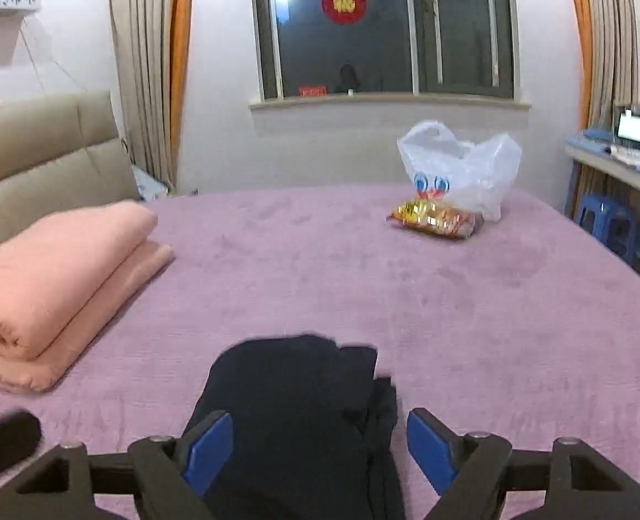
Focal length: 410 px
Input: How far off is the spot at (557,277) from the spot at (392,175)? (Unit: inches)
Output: 61.1 in.
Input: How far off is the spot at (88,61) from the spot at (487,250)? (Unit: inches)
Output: 81.9 in.
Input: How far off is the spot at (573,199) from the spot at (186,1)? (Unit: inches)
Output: 101.4 in.
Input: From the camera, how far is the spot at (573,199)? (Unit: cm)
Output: 217.3 cm.
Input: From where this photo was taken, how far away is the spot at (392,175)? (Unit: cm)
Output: 231.4 cm.
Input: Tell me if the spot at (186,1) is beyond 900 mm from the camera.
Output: Yes.
